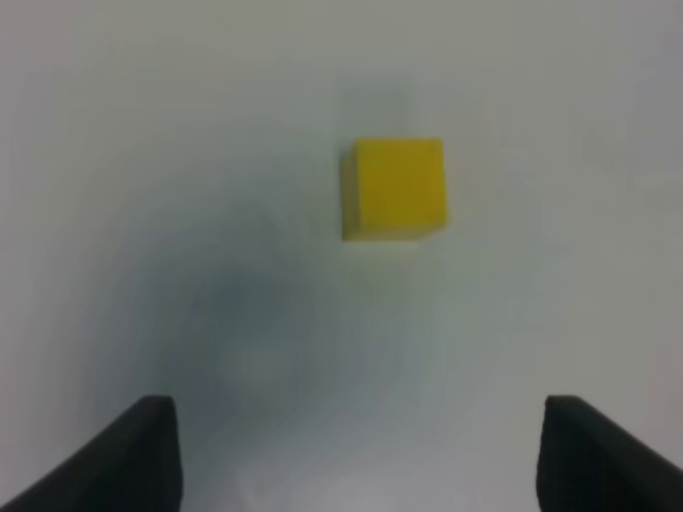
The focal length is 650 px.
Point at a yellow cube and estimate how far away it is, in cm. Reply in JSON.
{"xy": [395, 200], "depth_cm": 27.5}
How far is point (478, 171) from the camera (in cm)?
32.7
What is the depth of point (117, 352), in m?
0.280
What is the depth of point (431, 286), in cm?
31.3
